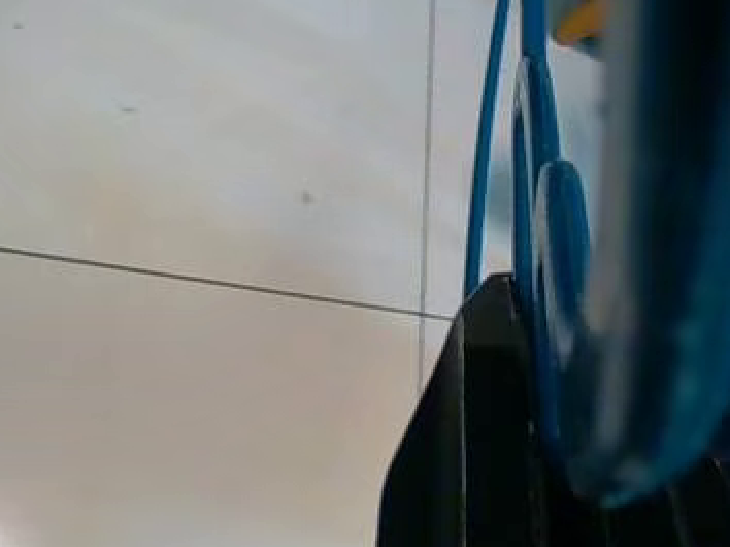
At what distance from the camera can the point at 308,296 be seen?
33.11 inches

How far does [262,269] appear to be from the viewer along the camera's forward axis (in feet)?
2.675

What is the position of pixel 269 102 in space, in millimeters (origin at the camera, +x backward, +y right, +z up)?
(-832, -94, 171)

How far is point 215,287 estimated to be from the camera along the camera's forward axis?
788mm

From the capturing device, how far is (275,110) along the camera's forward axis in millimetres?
836

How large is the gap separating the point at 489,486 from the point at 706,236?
0.027 metres

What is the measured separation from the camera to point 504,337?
82 millimetres

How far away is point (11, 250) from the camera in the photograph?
0.698 meters

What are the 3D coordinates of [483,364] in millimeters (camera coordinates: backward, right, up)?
(-79, 11, -8)

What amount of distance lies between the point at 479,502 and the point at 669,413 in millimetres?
17

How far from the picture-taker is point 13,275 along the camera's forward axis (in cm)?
69.7

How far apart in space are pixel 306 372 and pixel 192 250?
162 mm

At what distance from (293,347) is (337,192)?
0.164 metres

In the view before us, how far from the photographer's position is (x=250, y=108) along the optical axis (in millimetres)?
820

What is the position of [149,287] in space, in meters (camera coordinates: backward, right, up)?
(-0.758, -0.186, -0.010)

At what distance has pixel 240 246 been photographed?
0.804 m

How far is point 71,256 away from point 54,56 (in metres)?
0.174
